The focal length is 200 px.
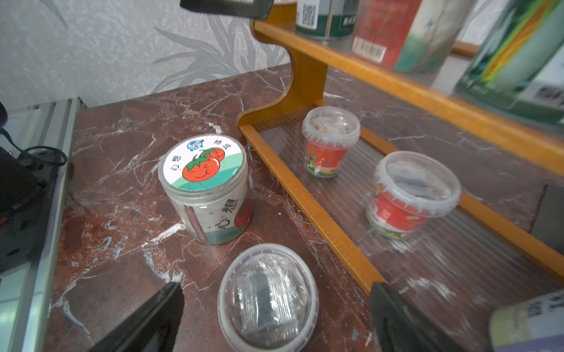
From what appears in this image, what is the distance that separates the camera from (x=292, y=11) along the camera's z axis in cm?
28.1

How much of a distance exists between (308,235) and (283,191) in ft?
0.23

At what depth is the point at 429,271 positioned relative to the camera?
8.18 inches

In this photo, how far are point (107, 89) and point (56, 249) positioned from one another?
0.42 m

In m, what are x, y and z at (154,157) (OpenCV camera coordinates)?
(-0.200, -0.031, 0.328)

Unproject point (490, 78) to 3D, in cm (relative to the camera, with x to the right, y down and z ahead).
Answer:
(12.7, -5.5, 11.6)

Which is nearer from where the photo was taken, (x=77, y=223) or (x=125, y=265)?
(x=125, y=265)

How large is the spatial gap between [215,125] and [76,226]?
24.7cm

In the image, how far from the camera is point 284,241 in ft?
0.76

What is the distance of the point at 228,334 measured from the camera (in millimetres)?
122

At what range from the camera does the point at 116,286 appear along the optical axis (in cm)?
19.8

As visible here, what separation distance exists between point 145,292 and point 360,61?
11.13 inches

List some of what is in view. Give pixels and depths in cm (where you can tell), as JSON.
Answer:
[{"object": "tomato-lid jar", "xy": [204, 189], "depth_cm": 17.0}, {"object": "red-labelled cup", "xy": [331, 143], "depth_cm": 22.7}, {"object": "shelf", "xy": [306, 76], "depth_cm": 35.8}, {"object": "clear lidded cup", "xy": [267, 300]}]

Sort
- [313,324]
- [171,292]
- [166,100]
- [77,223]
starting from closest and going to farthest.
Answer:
[171,292], [313,324], [77,223], [166,100]

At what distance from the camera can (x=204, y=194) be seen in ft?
0.55

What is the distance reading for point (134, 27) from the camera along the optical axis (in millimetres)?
452

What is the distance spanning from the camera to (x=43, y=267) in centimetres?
20.9

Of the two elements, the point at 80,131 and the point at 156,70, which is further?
the point at 156,70
